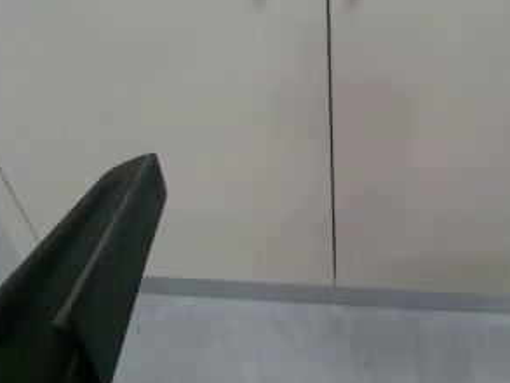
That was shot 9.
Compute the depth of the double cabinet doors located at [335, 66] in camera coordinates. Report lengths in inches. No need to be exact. 21 in
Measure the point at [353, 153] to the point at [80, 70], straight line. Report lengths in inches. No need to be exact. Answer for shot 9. 12 in
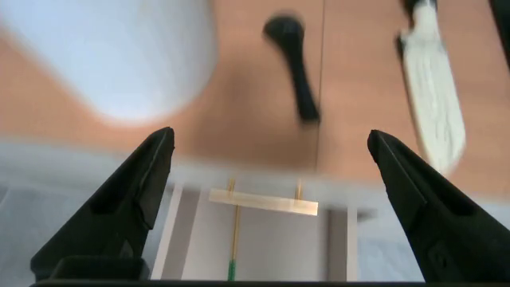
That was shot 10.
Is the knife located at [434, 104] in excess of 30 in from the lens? nope
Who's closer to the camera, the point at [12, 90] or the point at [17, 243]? the point at [12, 90]
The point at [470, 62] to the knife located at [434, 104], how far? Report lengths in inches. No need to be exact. 4 in
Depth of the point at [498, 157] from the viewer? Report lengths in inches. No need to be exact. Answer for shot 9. 23 in
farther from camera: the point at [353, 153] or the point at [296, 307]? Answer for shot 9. the point at [296, 307]
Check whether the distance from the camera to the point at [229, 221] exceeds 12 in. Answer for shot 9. yep
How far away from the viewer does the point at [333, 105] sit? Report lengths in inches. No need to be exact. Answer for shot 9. 23 in
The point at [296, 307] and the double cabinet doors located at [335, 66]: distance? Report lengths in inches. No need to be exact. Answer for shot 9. 17 in
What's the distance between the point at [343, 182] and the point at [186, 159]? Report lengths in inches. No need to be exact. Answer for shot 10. 7 in
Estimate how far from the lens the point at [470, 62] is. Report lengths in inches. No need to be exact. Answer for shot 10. 14 in
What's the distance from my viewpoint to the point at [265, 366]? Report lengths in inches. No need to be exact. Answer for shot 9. 32 in
